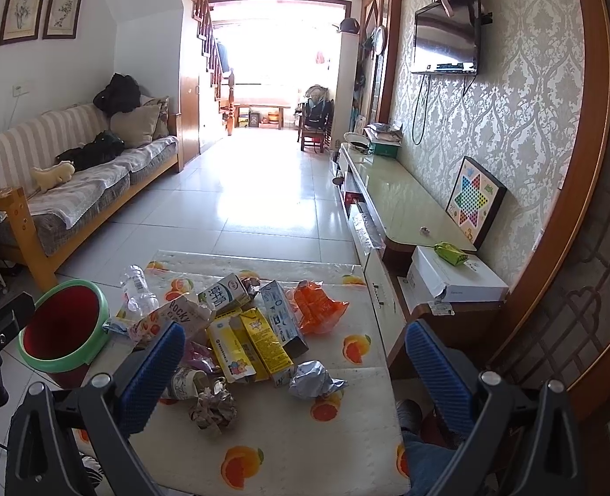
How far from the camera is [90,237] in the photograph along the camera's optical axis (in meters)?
1.353

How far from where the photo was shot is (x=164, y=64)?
187.9cm

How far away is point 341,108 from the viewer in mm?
3067

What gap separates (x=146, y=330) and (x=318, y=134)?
11.083 feet

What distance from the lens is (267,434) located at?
319 mm

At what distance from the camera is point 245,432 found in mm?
316

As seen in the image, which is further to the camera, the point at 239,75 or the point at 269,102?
the point at 269,102

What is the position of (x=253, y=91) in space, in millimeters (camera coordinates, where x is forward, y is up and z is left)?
(4164, 2779, 892)

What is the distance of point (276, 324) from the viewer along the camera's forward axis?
44.4 centimetres

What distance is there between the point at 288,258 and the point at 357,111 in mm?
2533

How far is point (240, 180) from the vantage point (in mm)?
2325

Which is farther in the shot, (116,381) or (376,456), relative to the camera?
(376,456)

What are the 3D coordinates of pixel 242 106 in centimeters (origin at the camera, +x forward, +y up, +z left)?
(435.1, 258.0, 112.6)

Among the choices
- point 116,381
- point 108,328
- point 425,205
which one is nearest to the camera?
point 116,381

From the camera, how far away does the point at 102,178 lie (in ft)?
3.967

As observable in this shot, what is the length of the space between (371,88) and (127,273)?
8.894 feet

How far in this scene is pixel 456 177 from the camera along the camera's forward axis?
1.127m

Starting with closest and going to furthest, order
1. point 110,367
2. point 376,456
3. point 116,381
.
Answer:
point 116,381 < point 376,456 < point 110,367

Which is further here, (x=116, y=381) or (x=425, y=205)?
(x=425, y=205)

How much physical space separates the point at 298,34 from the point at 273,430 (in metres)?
4.606

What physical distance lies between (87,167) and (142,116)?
71.7 cm

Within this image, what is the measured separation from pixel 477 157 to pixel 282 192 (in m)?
1.540

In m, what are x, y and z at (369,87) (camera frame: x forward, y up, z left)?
(2.489, 1.731, -0.716)
